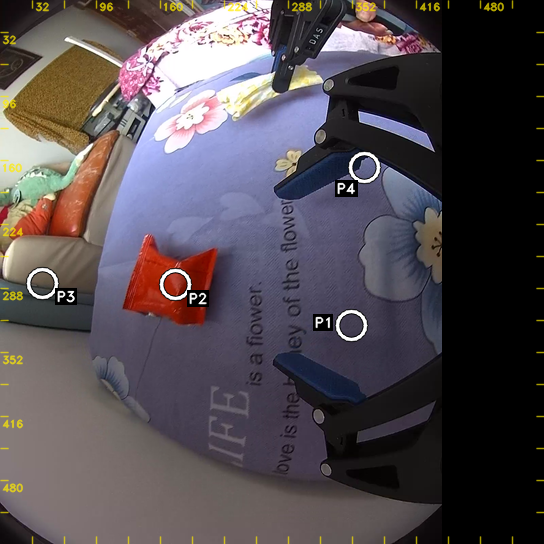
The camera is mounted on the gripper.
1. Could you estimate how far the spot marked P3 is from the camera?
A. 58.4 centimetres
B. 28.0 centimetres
A. 58.4 centimetres
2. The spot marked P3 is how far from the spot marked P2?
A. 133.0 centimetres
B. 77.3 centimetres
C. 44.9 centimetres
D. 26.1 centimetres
B. 77.3 centimetres
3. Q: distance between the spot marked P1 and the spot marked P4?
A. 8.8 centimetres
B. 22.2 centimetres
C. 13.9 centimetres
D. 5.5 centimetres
C. 13.9 centimetres
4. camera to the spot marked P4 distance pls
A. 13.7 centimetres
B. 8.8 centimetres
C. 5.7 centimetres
A. 13.7 centimetres
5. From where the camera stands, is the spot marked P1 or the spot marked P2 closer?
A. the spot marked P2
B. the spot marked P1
B. the spot marked P1
